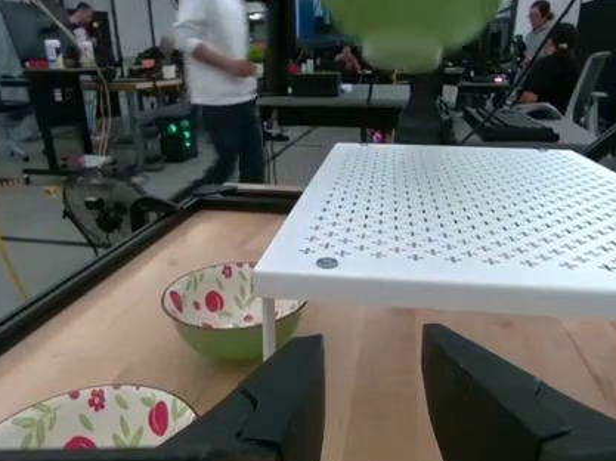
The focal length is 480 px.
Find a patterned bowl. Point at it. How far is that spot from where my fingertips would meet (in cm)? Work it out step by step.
Where the fingertips would meet: at (368, 341), depth ~ 11.0 cm
Patterned bowl: at (115, 415), depth ~ 28.0 cm
Ahead = object depth - fingertip depth = 28.0 - 11.0 = 17.0 cm
Right of the fingertips ~ -13.3 cm
Down from the fingertips ~ 7.4 cm
Straight-line distance = sqrt(ahead**2 + right**2 + down**2) = sqrt(17.0**2 + (-13.3)**2 + 7.4**2) = 22.8 cm
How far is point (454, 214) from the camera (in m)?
0.269
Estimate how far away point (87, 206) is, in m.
2.445
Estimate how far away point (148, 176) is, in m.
4.499
